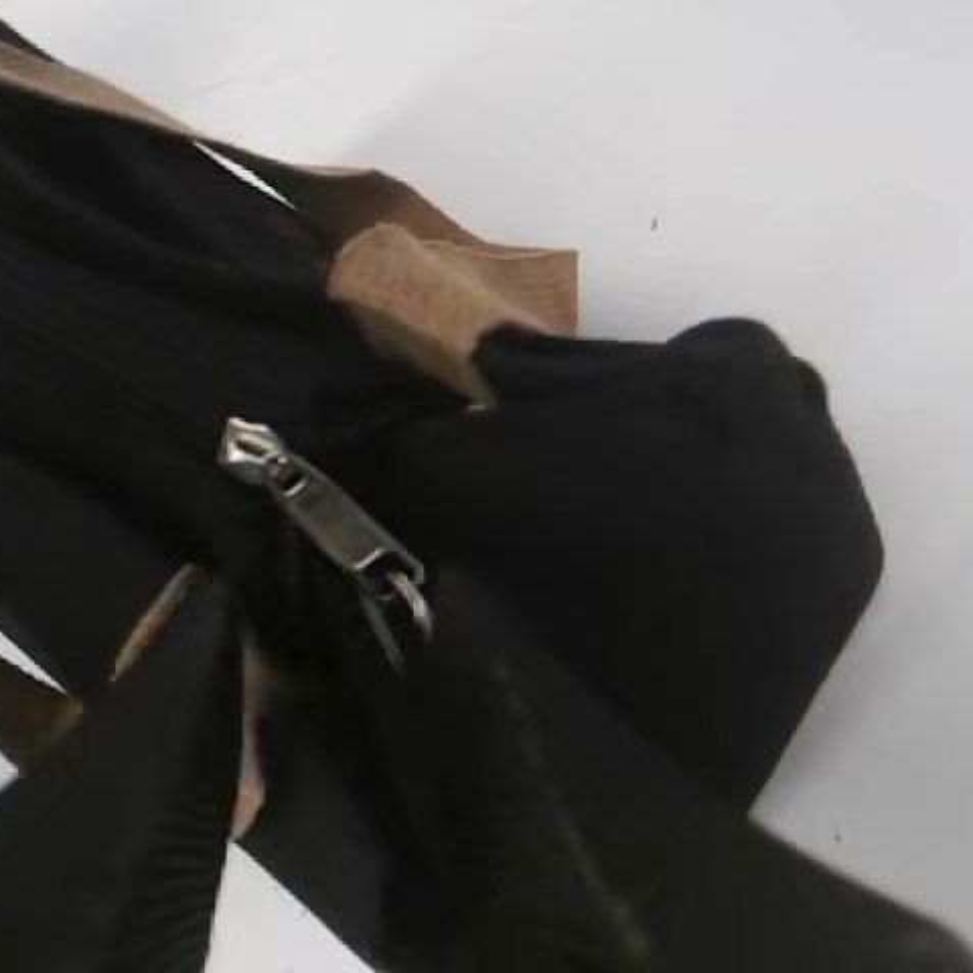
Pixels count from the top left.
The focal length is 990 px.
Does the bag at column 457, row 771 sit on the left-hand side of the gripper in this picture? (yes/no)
no
